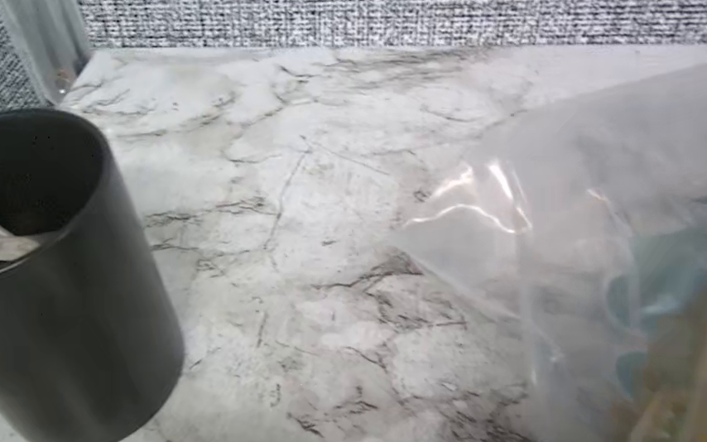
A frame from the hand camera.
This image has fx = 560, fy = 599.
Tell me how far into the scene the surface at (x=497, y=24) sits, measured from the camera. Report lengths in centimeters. 44.6 centimeters
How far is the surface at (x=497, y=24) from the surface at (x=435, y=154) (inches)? 6.3 inches
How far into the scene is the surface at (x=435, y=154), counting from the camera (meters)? 0.332 meters
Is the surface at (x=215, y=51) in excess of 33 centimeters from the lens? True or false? True
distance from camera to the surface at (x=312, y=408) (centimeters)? 21.7 centimeters
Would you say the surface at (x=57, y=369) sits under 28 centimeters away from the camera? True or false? True
